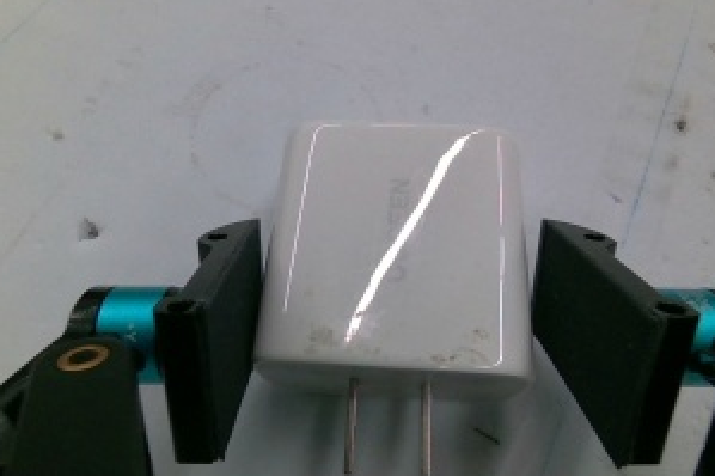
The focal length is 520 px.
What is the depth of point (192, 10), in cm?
15.6
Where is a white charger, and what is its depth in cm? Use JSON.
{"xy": [393, 314], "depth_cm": 7.9}
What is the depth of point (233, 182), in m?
0.128
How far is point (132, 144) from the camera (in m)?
0.135
